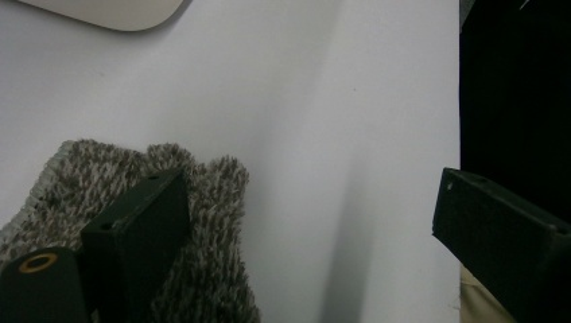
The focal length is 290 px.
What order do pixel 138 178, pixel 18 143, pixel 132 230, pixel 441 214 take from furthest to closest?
pixel 18 143, pixel 138 178, pixel 441 214, pixel 132 230

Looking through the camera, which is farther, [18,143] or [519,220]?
[18,143]

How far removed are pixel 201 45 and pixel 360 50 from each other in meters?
0.101

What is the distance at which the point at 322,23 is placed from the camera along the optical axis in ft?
0.641

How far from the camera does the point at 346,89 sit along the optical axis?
17.7 centimetres

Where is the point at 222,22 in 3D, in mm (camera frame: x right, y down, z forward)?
(-41, -90, 188)

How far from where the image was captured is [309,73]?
179 mm

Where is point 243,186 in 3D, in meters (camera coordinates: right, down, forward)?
(-0.020, 0.012, 0.139)

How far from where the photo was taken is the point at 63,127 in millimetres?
152

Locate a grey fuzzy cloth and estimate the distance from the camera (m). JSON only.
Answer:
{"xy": [202, 202], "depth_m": 0.114}

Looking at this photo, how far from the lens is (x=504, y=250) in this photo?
70 mm

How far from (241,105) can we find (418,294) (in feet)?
0.435

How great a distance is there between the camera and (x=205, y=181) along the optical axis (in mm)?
127

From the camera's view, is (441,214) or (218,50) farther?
(218,50)

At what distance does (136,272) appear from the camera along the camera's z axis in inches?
2.63

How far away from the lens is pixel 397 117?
173 millimetres

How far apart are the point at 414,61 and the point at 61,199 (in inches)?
7.97

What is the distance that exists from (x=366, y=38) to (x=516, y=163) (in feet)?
0.570
